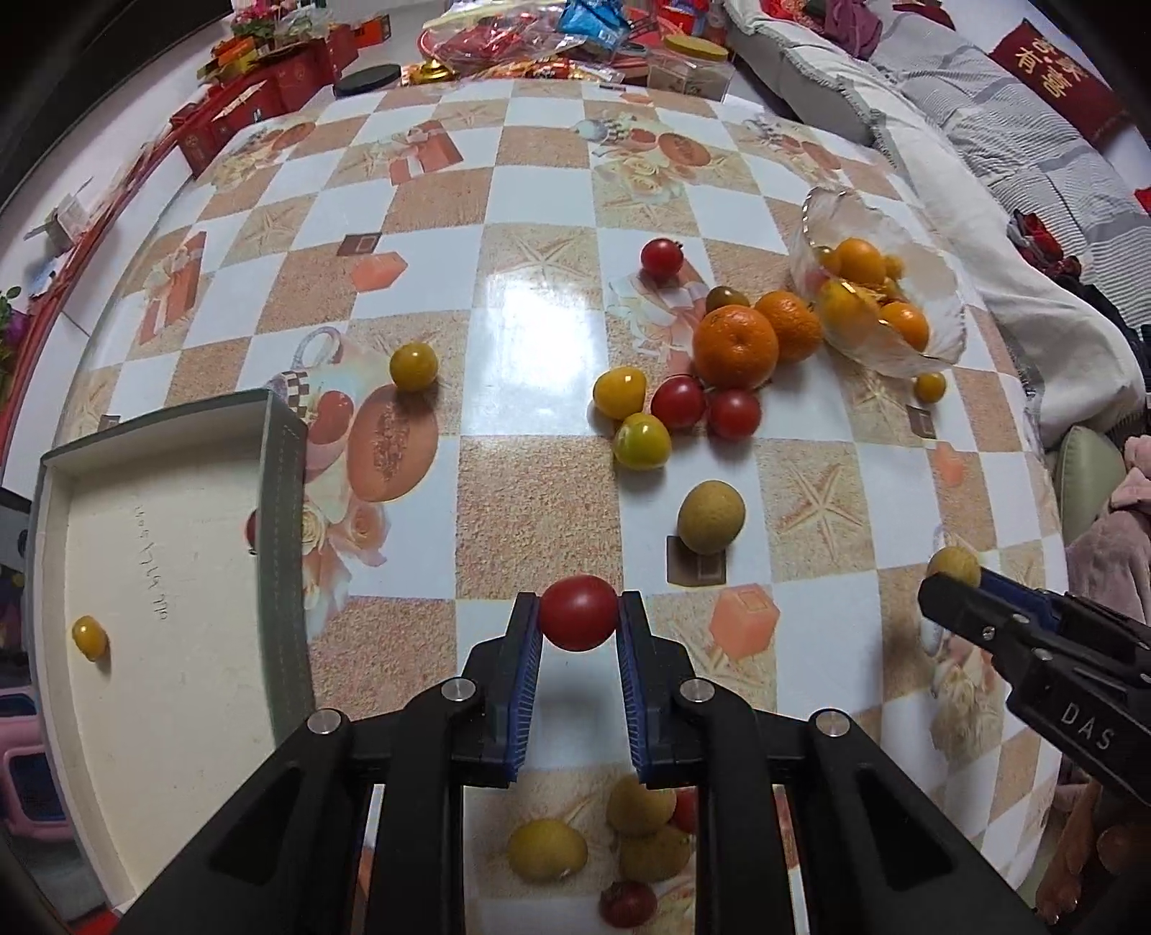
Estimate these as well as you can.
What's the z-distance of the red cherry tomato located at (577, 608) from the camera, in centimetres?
10.8 cm
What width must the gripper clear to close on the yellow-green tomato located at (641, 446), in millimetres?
21 mm
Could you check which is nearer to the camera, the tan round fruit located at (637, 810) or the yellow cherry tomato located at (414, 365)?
the tan round fruit
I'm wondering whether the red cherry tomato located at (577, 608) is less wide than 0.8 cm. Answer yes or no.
no
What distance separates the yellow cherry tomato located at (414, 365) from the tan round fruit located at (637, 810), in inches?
7.4 in
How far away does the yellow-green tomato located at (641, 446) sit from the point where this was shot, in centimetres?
16.4 cm
